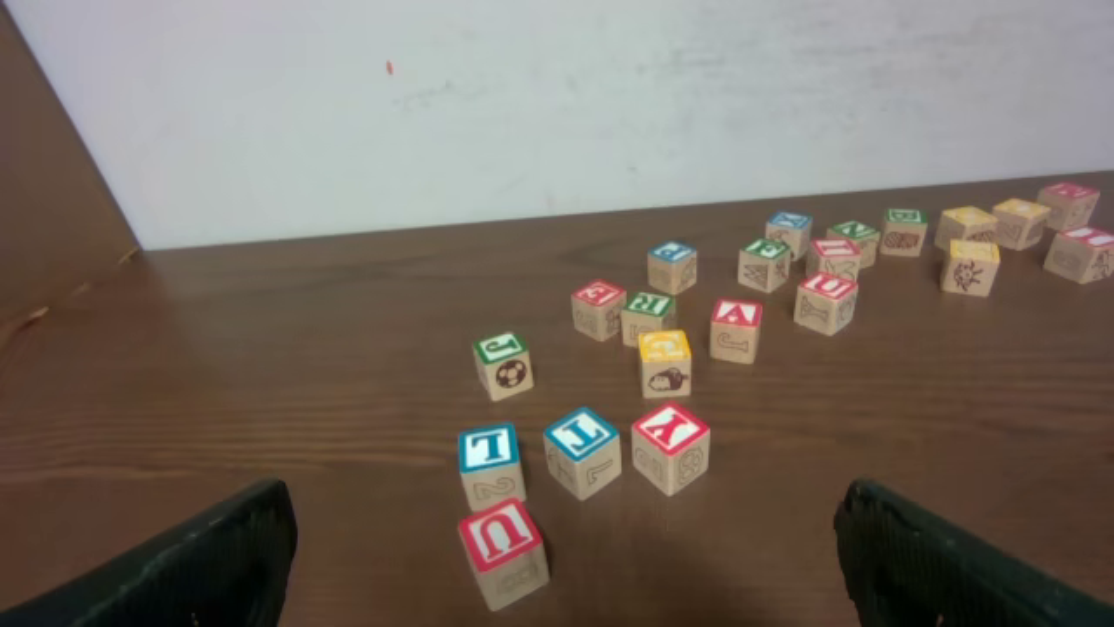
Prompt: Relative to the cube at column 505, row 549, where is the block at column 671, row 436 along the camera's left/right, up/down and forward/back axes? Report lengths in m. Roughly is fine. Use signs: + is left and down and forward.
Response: [-0.08, -0.04, 0.04]

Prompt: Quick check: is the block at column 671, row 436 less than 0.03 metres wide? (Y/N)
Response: N

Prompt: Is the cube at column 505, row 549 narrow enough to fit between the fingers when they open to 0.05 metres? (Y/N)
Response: Y

